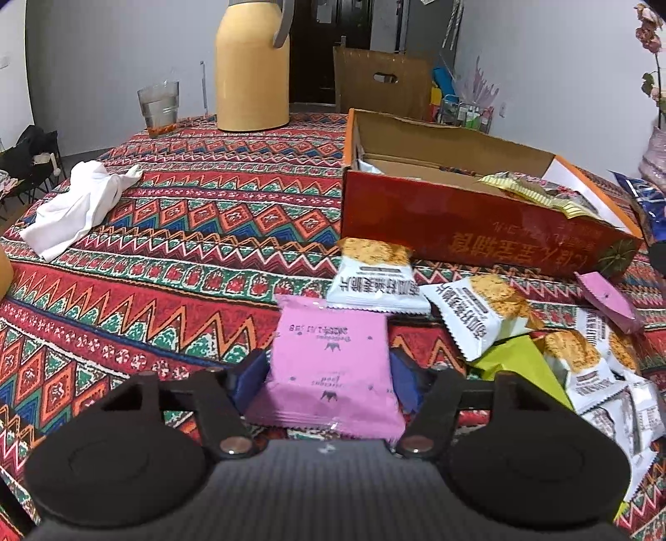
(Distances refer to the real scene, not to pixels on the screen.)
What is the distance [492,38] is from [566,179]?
6.718ft

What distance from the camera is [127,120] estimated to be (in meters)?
2.32

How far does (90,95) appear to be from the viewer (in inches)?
81.07

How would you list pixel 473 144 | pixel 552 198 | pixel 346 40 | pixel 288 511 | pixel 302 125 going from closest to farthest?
pixel 288 511 < pixel 552 198 < pixel 473 144 < pixel 302 125 < pixel 346 40

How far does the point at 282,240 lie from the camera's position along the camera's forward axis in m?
0.25

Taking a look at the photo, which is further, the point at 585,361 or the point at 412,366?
the point at 585,361

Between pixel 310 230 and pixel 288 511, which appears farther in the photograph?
pixel 310 230

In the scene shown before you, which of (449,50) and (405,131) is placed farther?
(449,50)

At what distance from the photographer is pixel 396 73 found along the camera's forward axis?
0.95 meters

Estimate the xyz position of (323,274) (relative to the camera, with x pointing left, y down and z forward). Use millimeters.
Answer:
(4, -3, 224)

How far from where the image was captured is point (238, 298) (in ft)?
0.66

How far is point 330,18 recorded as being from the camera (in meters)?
3.25

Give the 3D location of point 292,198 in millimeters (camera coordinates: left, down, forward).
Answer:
(36, -80, 305)

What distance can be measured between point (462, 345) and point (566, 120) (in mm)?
1419

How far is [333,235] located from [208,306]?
4.70 inches

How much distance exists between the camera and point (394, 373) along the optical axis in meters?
0.13

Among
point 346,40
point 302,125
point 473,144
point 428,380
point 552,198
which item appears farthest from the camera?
point 346,40

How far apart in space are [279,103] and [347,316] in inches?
18.67

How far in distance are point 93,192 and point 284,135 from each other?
32.2cm

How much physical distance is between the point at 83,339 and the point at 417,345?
8.72 inches

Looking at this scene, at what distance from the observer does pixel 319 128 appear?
51.5 cm

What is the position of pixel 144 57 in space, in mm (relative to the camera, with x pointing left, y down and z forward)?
(1656, -1990, 1903)

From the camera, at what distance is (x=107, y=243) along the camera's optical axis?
24.0cm
